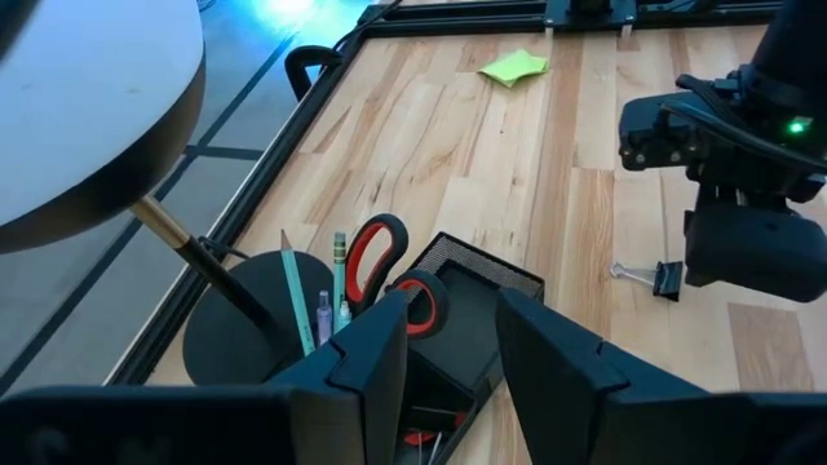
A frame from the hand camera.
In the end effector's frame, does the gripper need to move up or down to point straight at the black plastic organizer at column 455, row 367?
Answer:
down
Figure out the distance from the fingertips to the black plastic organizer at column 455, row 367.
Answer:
25.2 cm
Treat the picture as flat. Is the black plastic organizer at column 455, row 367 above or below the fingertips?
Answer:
below
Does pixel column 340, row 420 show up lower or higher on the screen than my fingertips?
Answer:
lower
